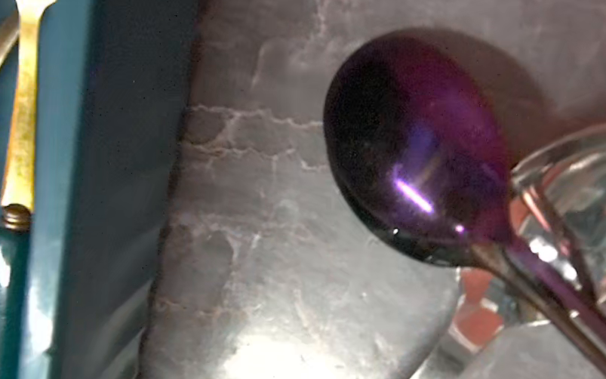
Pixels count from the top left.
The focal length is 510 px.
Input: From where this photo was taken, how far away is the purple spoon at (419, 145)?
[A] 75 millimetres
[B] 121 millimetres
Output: B
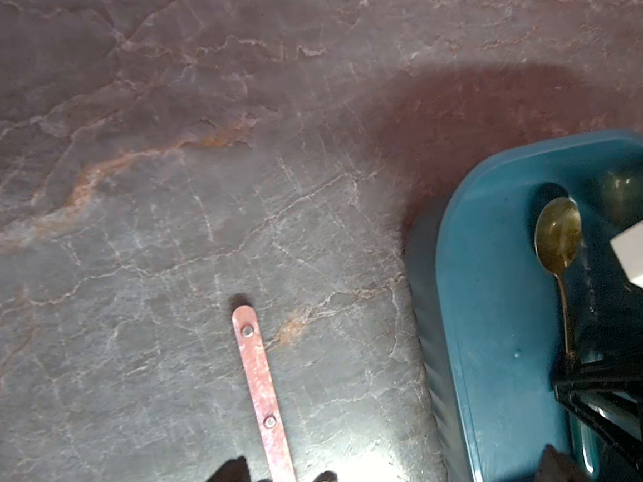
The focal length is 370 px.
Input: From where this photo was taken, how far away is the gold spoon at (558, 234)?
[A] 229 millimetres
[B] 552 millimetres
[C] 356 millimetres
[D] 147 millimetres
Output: A
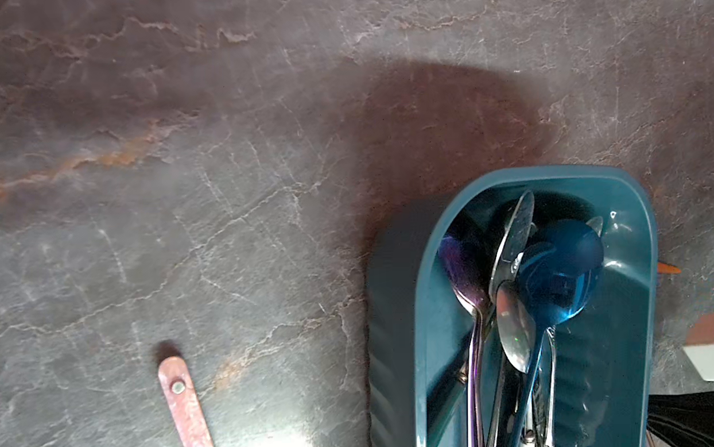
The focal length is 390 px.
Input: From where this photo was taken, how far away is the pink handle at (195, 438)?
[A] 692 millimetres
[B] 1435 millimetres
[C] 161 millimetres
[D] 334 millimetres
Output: C
